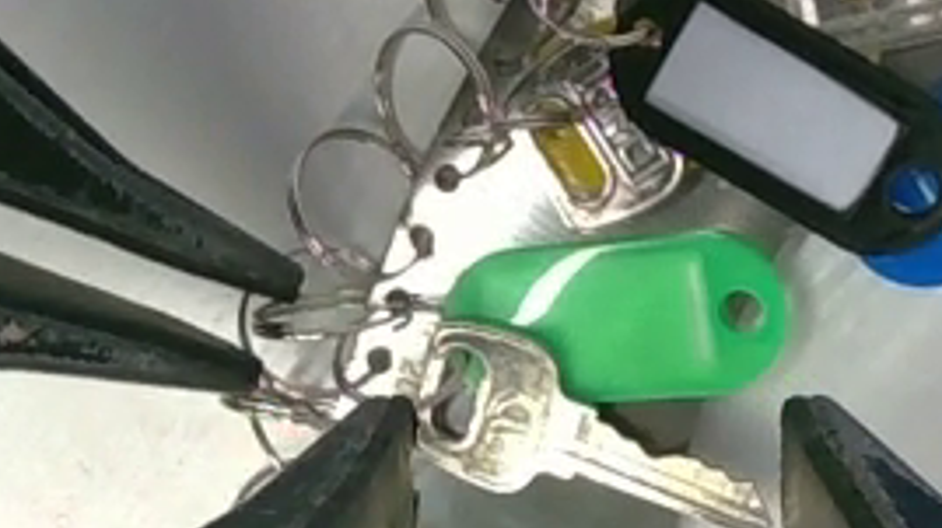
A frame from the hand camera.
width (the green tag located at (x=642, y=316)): 21 mm
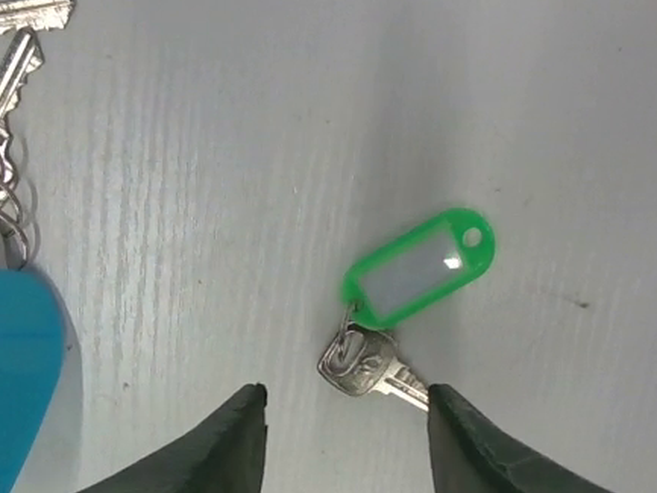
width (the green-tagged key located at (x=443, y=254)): 22 mm
